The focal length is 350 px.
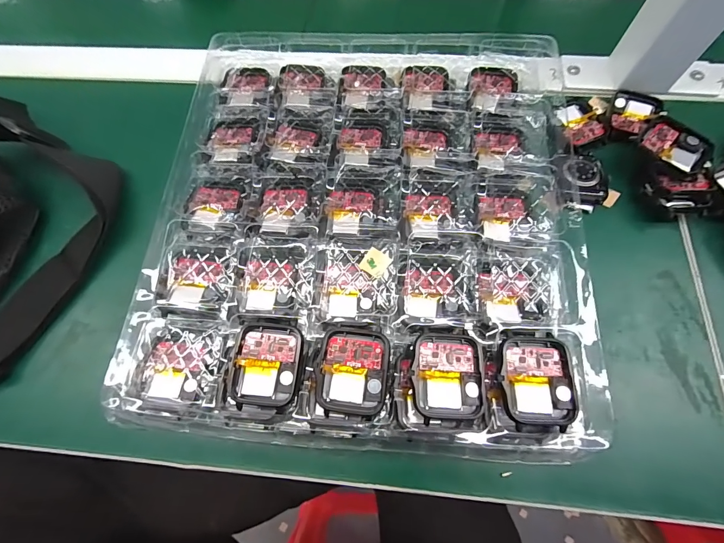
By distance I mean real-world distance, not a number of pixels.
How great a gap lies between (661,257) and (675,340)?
55 millimetres

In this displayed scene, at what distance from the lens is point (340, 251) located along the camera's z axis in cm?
21.9

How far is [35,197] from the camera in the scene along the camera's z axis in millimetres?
268

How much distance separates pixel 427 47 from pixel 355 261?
0.19m

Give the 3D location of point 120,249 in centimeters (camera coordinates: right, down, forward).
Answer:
(-18.0, -1.6, 26.3)

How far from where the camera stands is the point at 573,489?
19.5cm

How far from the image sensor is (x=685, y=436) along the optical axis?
202mm

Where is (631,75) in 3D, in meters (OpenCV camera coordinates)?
(0.209, -0.152, 0.273)

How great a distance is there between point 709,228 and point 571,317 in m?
0.14

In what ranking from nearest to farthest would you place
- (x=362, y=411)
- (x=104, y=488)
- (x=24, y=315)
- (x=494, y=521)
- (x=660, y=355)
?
(x=362, y=411) < (x=660, y=355) < (x=24, y=315) < (x=104, y=488) < (x=494, y=521)

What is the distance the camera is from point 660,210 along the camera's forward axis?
23.9 centimetres

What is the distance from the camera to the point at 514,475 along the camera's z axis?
19.8 centimetres

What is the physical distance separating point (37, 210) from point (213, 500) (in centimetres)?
27.9

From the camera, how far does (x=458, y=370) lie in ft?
0.62

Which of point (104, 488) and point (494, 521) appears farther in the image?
point (494, 521)

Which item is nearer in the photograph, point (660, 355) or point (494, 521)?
point (660, 355)

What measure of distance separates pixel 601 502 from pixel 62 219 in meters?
0.41

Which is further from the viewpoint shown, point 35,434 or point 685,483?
point 35,434

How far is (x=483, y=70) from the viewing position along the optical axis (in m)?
0.27

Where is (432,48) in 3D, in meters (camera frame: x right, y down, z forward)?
(0.056, -0.175, 0.276)

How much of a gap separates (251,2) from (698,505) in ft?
4.28

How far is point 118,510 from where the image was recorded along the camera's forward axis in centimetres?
28.3

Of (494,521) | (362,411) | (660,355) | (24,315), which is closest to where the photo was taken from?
(362,411)
